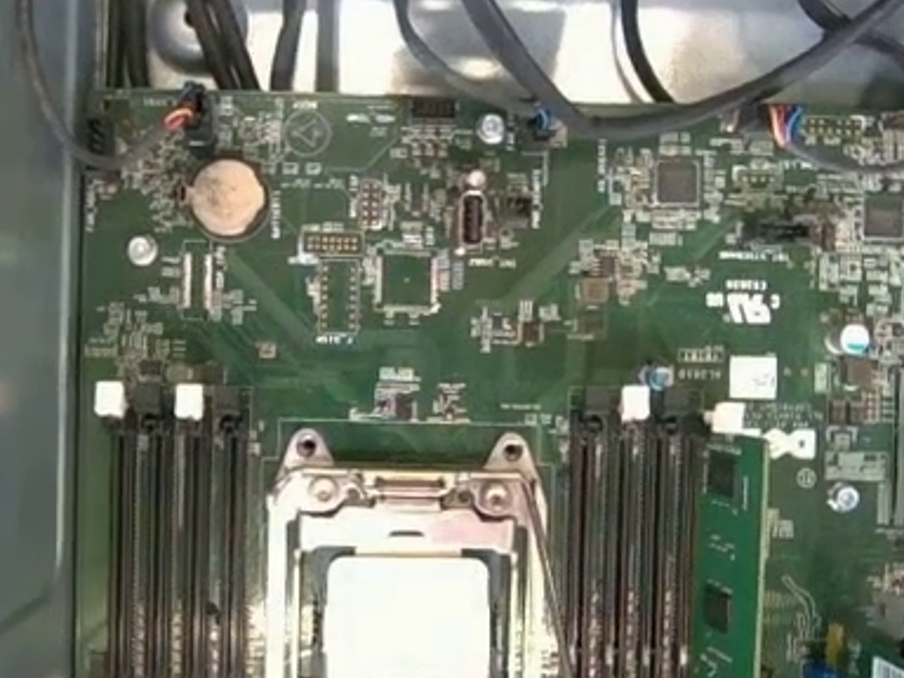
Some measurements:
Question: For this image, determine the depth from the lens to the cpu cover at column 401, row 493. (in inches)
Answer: Around 9.8 in.

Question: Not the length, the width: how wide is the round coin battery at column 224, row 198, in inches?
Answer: Around 0.8 in.

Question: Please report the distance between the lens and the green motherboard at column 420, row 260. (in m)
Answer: Around 0.255 m.

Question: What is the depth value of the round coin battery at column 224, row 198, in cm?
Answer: Around 24.8 cm.

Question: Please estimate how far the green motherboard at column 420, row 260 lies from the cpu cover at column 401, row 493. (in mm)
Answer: Around 63 mm.

